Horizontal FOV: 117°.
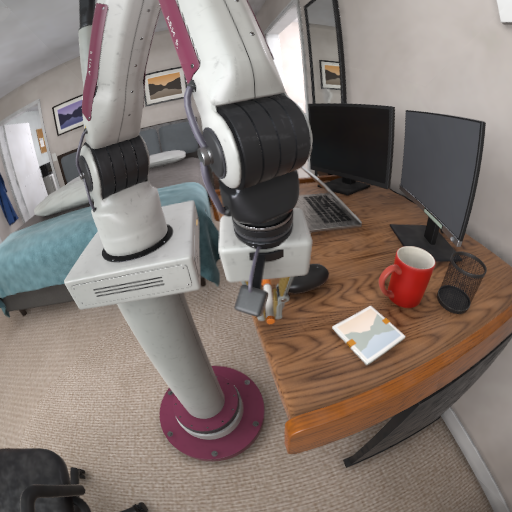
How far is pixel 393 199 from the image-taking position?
34.91 inches

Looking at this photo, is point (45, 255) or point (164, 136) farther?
point (164, 136)

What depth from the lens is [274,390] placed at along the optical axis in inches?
41.51

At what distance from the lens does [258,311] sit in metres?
0.210

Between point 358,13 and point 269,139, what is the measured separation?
4.377 feet

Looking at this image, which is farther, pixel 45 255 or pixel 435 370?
pixel 45 255

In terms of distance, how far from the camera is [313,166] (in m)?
1.018

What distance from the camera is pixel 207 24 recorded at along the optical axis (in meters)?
0.127

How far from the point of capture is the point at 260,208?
0.709ft

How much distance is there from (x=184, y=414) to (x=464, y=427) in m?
1.189

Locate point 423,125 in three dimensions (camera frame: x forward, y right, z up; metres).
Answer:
(0.486, 0.433, 0.338)

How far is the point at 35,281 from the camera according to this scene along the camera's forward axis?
4.199ft

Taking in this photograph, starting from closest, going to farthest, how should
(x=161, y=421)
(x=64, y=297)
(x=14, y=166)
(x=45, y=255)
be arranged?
(x=161, y=421), (x=45, y=255), (x=64, y=297), (x=14, y=166)

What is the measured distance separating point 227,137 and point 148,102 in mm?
3307

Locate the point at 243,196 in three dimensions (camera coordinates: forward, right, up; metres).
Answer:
(0.207, -0.010, 0.050)

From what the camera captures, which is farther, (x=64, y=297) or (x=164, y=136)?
(x=164, y=136)

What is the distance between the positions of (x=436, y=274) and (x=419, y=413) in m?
0.338

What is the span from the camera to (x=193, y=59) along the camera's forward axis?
14.4 centimetres

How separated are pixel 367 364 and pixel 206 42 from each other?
1.413 feet

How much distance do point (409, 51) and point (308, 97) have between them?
3.490 feet

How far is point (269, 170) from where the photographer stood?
18.2 centimetres

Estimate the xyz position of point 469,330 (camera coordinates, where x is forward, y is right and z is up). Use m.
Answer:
(0.339, 0.404, -0.141)

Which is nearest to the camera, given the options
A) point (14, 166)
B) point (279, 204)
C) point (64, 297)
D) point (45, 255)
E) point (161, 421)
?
point (279, 204)
